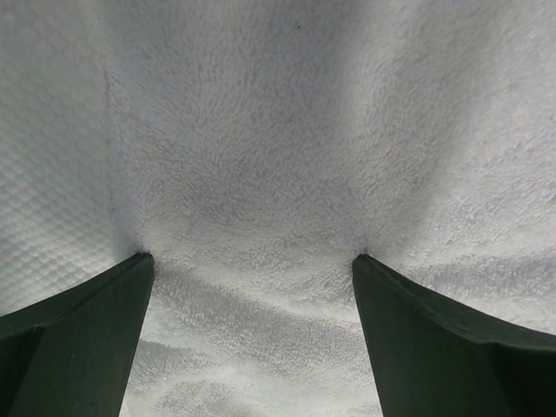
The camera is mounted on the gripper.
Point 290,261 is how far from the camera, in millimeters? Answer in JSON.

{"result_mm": 150}

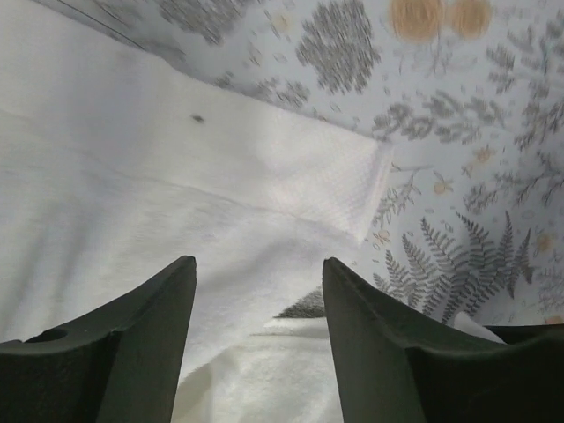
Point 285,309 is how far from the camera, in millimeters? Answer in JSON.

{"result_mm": 299}

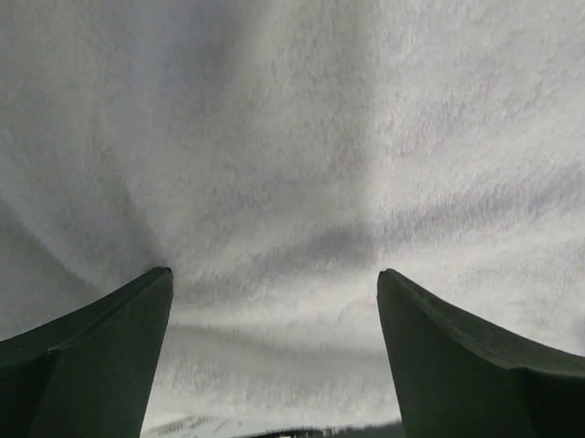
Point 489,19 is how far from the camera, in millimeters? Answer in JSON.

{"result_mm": 128}

